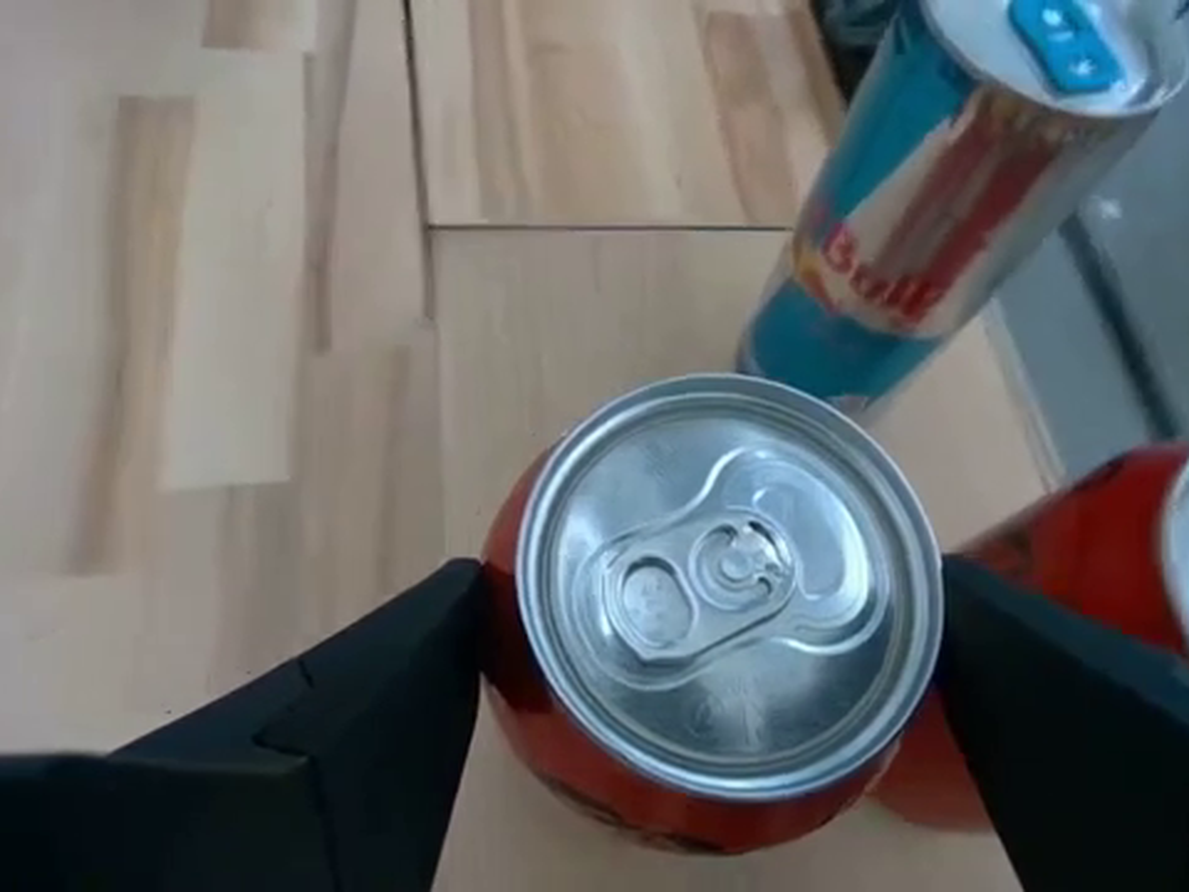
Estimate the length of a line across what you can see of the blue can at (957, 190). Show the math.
True size: about 4.9 cm
Edge pixels: (855, 98), (1028, 254)
Size in pixels = sqrt((1028 - 855)^2 + (254 - 98)^2) = 233 px
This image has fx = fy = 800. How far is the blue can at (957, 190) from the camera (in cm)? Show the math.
Depth = focal length * true size / size in pixels = 800 * 4.9 / 233 = 16.8 cm
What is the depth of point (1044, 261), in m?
1.570
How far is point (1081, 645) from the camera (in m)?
0.077
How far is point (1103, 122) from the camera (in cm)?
13.7
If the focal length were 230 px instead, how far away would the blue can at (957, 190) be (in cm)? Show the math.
Depth = focal length * true size / size in pixels = 230 * 4.9 / 233 = 4.8 cm
